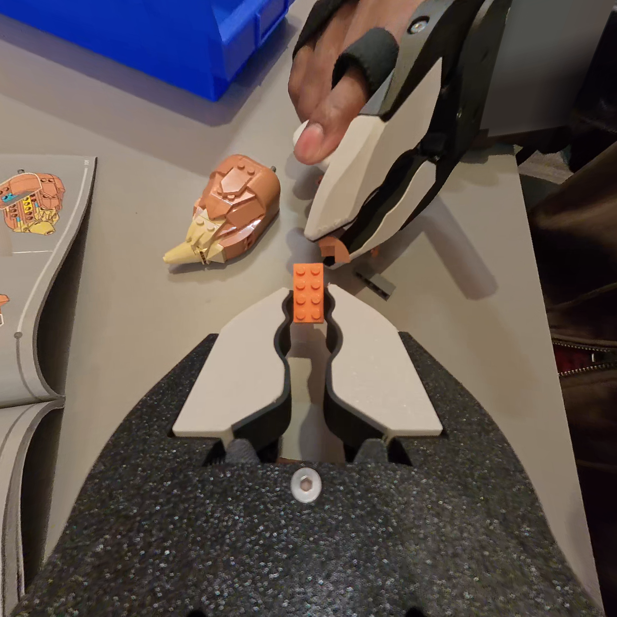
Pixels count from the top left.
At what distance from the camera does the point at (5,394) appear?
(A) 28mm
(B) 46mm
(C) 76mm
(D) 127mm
(D)

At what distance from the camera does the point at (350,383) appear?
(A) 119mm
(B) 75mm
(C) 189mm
(B)

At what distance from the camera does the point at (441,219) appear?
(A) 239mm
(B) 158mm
(A)

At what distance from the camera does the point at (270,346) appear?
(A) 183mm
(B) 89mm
(B)

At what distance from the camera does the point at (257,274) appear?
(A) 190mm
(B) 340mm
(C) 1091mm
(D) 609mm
(A)

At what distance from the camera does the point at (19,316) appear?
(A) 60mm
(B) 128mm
(B)

